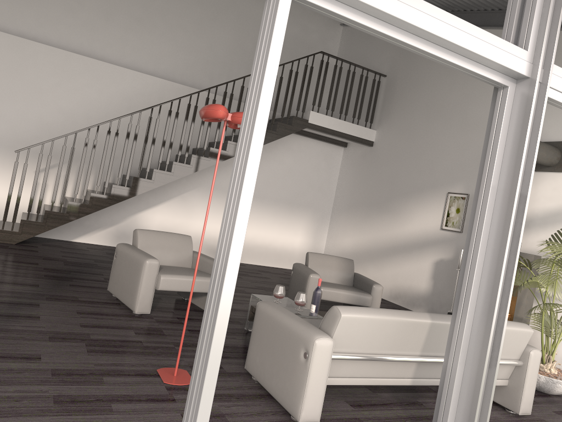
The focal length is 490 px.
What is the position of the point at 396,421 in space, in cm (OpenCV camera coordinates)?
(75, 150, 317)

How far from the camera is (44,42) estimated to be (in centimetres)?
851

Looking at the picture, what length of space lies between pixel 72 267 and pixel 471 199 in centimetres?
550

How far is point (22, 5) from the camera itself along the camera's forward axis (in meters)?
8.33

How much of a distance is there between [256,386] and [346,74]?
8.55m

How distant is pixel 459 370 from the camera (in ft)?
9.10

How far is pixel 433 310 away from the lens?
24.0 ft

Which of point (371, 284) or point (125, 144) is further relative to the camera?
point (125, 144)

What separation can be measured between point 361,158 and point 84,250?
5336mm

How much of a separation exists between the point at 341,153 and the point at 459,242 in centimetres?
373

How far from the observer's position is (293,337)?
2986mm

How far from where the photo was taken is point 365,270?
890cm

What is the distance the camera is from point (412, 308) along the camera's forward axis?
7700 millimetres

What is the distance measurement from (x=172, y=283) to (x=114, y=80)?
4.87 metres

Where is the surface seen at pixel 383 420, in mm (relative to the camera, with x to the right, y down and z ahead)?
(665, 1478, 3157)

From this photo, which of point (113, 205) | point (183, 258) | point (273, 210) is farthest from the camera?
point (273, 210)

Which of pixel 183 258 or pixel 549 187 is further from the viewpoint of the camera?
pixel 549 187

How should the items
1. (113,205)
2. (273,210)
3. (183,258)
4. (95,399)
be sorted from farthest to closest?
(273,210) → (113,205) → (183,258) → (95,399)

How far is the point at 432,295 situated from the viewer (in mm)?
7400

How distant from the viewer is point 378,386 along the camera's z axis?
3791 millimetres

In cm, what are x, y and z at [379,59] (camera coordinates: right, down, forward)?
(197, -265, 973)

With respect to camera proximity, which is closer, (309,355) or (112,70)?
(309,355)

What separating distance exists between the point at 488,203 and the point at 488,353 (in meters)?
0.83
